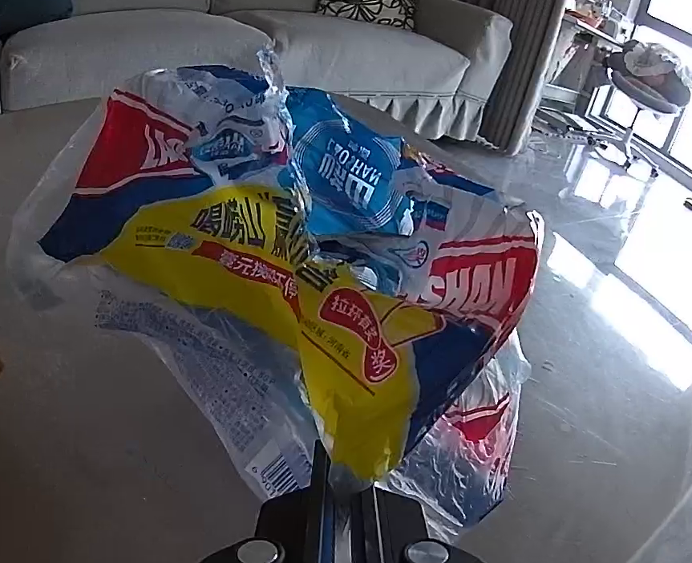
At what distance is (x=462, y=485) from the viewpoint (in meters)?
0.118

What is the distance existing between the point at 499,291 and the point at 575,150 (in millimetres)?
2834

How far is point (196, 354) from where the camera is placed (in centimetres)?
12.1

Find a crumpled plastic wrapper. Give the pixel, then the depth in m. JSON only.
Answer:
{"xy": [281, 245], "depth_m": 0.119}

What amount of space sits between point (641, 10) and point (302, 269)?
13.627 ft

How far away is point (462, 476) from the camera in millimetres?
118

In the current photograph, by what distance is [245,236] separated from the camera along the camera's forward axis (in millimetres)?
120

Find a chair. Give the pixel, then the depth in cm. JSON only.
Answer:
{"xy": [649, 85], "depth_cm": 245.6}

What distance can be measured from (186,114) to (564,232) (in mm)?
1604

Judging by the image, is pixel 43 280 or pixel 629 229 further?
pixel 629 229

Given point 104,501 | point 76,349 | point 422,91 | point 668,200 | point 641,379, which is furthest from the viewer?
point 668,200

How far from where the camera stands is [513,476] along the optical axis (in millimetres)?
217

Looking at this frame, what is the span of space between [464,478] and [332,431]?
43 mm

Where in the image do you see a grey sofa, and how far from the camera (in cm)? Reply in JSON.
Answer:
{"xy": [184, 13], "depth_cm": 128.6}

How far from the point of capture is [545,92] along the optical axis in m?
2.948

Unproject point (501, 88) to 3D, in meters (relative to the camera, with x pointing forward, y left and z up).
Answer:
(1.922, -0.657, 0.837)

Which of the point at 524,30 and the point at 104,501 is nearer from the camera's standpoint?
the point at 104,501

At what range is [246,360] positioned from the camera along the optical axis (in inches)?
4.63

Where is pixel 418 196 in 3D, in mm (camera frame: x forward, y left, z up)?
(137, -20, 24)

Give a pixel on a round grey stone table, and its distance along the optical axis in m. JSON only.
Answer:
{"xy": [625, 454], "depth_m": 0.240}

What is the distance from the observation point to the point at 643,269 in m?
1.481
